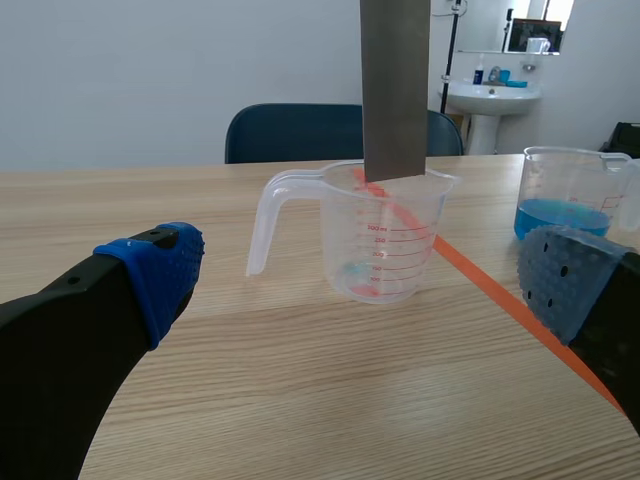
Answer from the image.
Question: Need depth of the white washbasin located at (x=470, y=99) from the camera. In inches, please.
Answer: 84.8 inches

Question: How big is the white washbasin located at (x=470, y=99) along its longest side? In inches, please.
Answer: 18.1 inches

